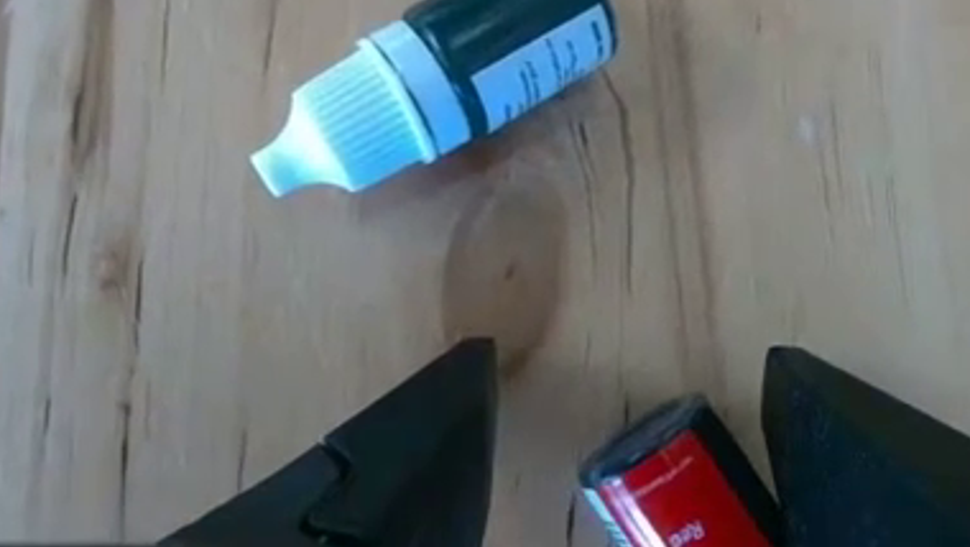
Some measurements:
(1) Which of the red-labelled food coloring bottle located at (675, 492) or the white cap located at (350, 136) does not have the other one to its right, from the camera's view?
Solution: the red-labelled food coloring bottle
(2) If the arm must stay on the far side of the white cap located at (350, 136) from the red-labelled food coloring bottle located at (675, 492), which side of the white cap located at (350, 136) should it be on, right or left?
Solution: left
